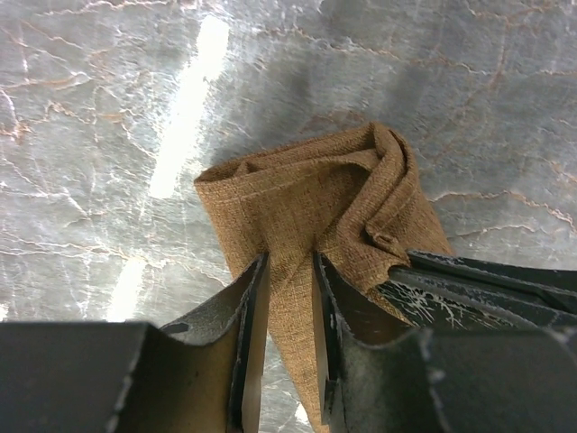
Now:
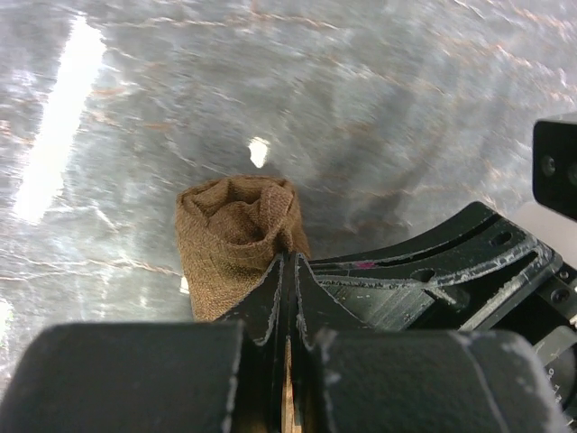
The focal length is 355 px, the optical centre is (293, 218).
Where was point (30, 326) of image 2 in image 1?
[30, 296]
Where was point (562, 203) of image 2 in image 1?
moved
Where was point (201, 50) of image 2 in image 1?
[145, 33]
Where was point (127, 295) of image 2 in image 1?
[108, 280]
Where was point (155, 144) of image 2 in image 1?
[113, 135]
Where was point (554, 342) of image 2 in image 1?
out of view
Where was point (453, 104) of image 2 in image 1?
[489, 83]
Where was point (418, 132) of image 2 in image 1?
[435, 121]
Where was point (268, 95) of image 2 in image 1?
[225, 80]
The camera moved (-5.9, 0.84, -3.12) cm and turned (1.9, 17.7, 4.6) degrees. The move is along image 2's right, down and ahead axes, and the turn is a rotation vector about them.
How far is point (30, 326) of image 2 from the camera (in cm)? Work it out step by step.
Same point in image 1: (30, 296)
Lens distortion: small
With the camera's turn undone = (30, 296) rotated by (-1.9, -17.7, -4.6) degrees = (-193, 375)
Shift in x = -193 - 30 = -223 px
Pixels from centre = -193 - 293 = -486 px
Depth = (focal length × move right - pixels from centre × move ahead) / shift = (355 × (-5.9) - (-486) × (-3.12)) / (-223) = (-2094.5 - 1516.32) / (-223) = -3610.82 / (-223) = 16.2 cm
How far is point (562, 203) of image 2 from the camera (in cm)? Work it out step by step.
Same point in image 1: it moved, so can't triangulate
Depth ≈ 15.4 cm
